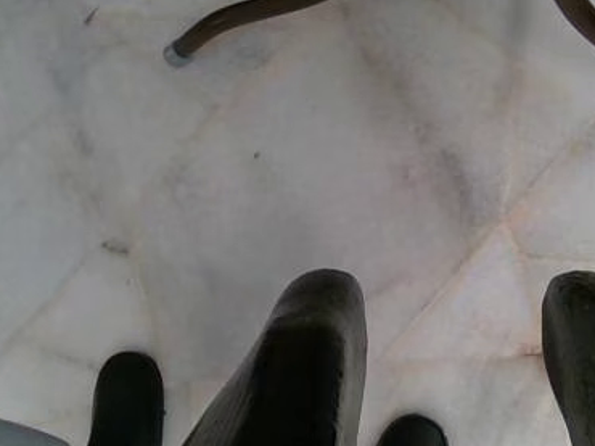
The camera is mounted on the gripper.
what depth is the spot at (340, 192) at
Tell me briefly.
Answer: 685 millimetres or so.
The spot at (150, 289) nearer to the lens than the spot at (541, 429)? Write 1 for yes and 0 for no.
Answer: 0
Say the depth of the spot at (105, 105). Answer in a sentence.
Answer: It's about 758 millimetres away.
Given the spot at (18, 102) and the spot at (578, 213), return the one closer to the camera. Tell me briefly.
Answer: Should be the spot at (578, 213).
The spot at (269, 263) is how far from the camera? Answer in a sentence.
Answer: The spot at (269, 263) sits about 683 millimetres away.
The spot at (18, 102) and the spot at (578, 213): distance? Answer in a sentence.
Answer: I'd say 631 millimetres.
